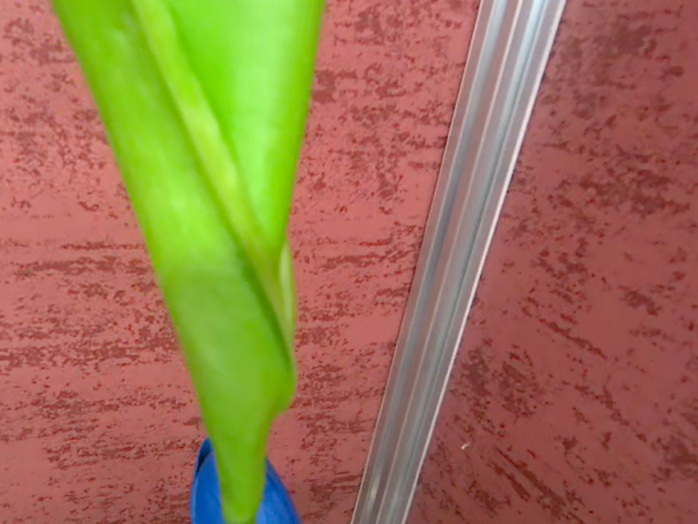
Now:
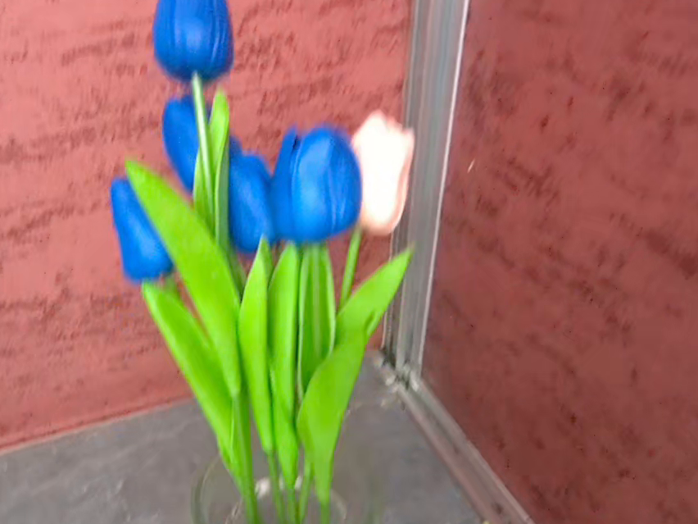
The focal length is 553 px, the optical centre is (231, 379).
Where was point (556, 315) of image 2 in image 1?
out of view
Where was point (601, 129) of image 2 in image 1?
[650, 484]
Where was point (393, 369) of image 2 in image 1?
out of view
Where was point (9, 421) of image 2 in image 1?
out of view
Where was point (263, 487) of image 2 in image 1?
out of view
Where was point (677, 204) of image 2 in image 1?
out of view
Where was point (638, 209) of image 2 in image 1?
out of view
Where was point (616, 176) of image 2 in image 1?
out of view
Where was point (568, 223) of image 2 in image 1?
out of view
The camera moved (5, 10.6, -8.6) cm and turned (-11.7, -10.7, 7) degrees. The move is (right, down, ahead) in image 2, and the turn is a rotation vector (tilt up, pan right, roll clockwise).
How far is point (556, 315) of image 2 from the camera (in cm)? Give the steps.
Match in image 1: out of view, so can't triangulate
Estimated depth ~ 40.5 cm
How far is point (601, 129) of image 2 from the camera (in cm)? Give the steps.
Match in image 1: (650, 484)
Lens distortion: small, but non-square pixels can throw off triangulation
Estimated depth ~ 33.3 cm
